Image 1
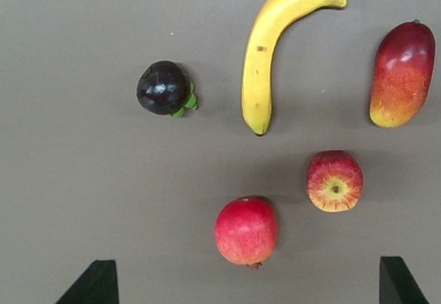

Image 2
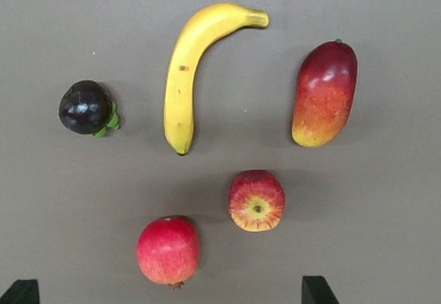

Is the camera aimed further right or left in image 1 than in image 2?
Left.
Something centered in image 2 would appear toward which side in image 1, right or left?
Right.
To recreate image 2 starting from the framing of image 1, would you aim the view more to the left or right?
Right.
